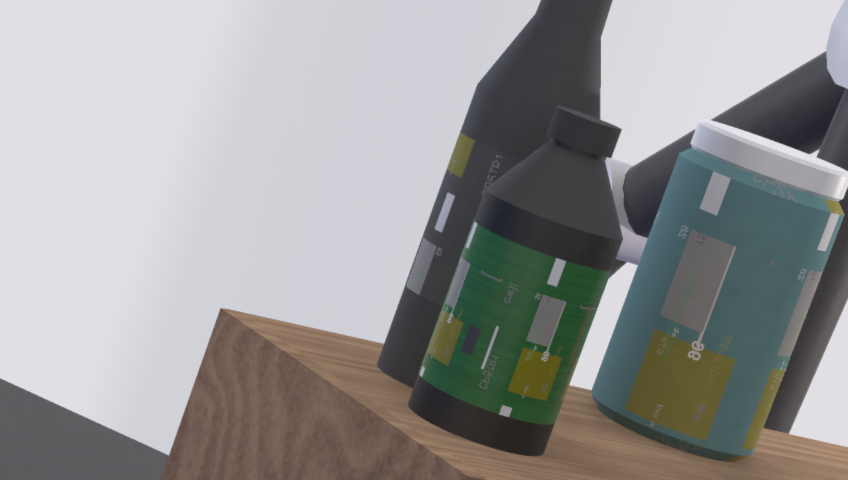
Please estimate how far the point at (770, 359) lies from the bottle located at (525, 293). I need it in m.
0.209

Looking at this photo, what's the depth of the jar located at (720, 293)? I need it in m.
1.267

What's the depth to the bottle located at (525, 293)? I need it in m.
1.119

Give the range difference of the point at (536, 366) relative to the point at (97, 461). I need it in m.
-4.883

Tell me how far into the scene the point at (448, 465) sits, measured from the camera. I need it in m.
1.066

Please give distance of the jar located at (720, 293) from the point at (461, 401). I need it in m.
0.193

